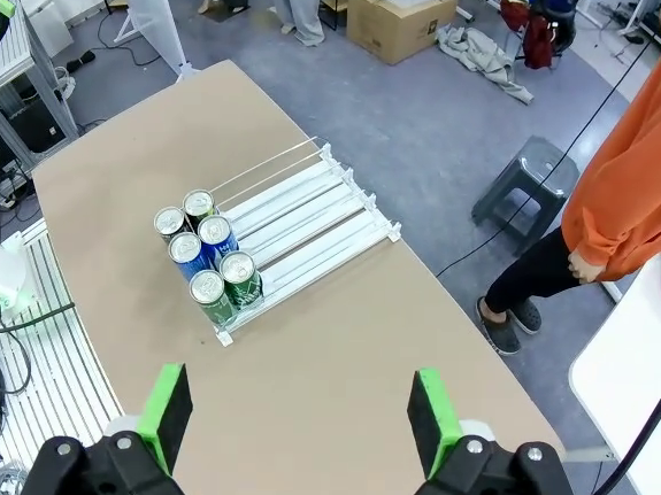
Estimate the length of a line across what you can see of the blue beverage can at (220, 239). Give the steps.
True size: about 4.9 cm
Opposite edges: (204, 246), (234, 234)
Apparent size = sqrt((234 - 204)^2 + (246 - 234)^2) = 32 px
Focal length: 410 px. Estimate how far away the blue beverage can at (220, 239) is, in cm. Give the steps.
Depth = focal length * true size / apparent size = 410 * 4.9 / 32 = 62.8 cm
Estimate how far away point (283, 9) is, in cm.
218.3
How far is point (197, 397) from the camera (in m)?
0.659
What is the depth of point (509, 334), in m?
1.518
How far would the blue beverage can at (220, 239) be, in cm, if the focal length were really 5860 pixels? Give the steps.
Depth = focal length * true size / apparent size = 5860 * 4.9 / 32 = 897.3 cm
